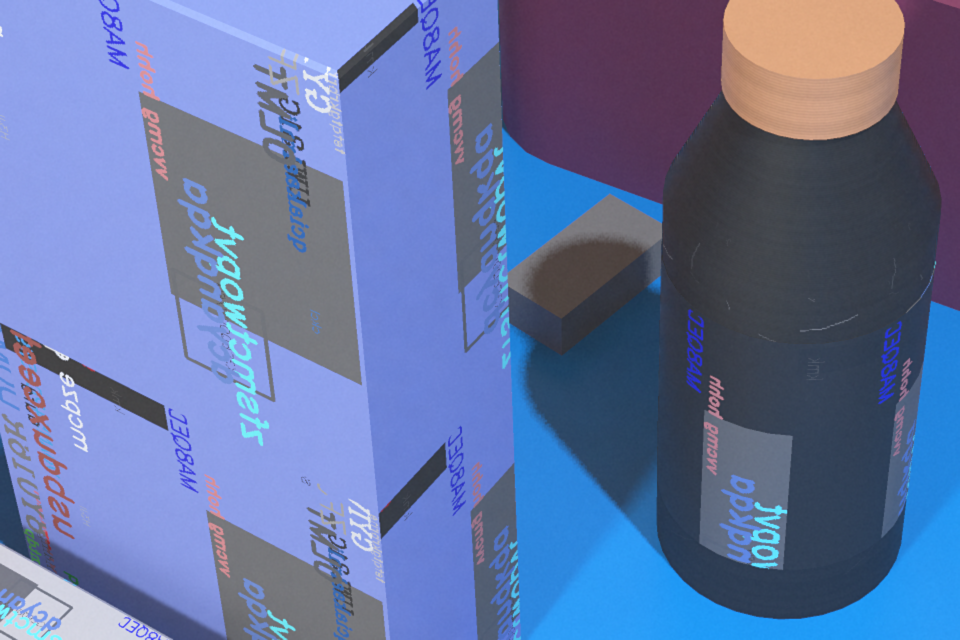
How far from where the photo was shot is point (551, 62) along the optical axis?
0.584 meters

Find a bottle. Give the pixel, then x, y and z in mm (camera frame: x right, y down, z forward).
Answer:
(794, 313), at (54, -1, 450)

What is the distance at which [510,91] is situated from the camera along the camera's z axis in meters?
0.603

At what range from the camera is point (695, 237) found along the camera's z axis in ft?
1.486

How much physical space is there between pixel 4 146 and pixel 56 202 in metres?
0.012

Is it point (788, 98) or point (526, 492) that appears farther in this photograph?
point (526, 492)

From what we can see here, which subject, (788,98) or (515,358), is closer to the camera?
(788,98)

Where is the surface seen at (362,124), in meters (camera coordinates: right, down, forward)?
(-0.017, -0.028, 0.375)

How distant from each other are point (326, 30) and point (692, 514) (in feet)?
0.531

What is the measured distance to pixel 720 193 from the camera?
0.447 m

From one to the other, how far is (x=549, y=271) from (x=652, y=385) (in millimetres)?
34

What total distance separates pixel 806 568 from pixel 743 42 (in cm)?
11.4

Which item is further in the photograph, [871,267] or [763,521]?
[763,521]

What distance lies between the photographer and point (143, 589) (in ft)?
1.623

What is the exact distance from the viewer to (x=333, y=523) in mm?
439

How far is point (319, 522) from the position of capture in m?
0.442

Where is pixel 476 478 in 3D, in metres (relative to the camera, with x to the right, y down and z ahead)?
(-0.001, 0.028, 0.456)

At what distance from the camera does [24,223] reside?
17.26 inches
